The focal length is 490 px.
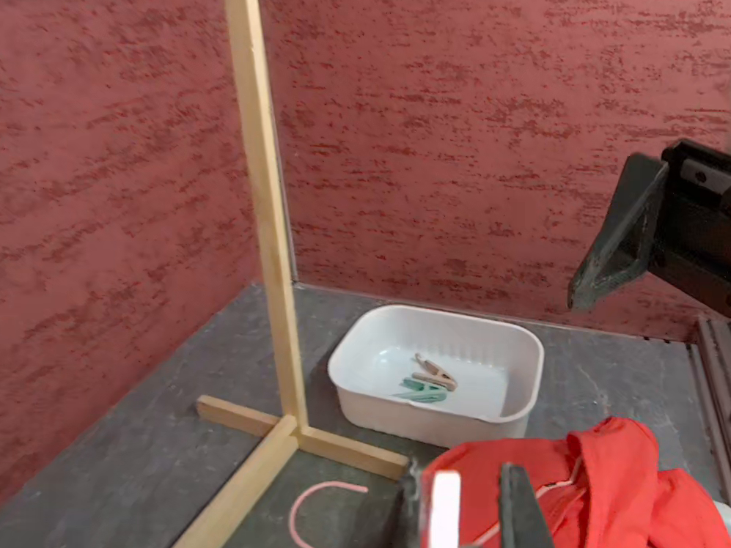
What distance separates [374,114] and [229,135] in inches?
9.12

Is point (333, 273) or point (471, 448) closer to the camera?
point (471, 448)

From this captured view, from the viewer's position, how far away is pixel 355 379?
656mm

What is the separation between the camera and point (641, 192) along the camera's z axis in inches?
8.43

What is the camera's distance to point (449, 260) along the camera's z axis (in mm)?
847

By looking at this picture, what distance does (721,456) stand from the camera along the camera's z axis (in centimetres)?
50.7

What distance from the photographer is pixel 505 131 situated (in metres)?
0.702

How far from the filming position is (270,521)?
1.754 feet

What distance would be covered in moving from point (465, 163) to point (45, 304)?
0.545 m

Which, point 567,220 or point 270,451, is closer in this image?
point 270,451

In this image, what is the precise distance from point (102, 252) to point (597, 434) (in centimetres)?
57.9

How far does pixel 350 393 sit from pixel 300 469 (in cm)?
8.8

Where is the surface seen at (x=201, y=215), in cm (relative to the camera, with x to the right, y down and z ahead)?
(-23.5, -8.7, 79.7)

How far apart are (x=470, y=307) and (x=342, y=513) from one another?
1.427 ft

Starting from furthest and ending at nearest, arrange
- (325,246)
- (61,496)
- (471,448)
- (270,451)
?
1. (325,246)
2. (61,496)
3. (270,451)
4. (471,448)

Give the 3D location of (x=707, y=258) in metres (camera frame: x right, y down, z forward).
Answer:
(0.176, -0.007, 0.226)

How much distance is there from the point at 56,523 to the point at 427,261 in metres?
0.555

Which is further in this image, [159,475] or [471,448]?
[159,475]

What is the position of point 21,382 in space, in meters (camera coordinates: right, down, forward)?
(-0.343, 0.098, 0.602)

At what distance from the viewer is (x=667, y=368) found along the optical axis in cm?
63.1

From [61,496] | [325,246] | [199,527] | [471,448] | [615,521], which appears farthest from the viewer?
[325,246]

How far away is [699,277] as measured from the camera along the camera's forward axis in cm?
22.8

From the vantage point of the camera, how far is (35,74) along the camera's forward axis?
1.802 ft
